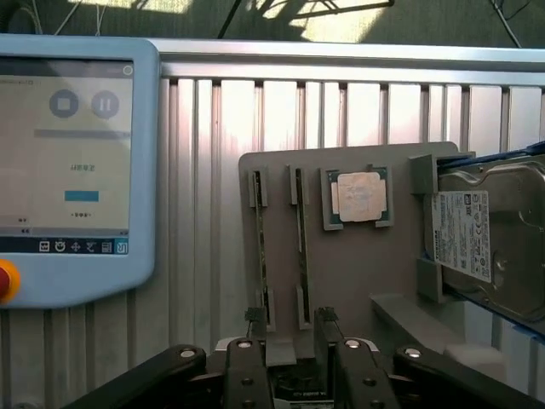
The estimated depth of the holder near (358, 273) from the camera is 31.3 cm.
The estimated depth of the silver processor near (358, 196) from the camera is 29.8 cm.
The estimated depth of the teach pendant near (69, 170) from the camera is 27.9 cm.
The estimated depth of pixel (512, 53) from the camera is 32.0 cm.
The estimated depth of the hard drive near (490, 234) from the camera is 21.8 cm.
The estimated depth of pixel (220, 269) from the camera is 31.6 cm.
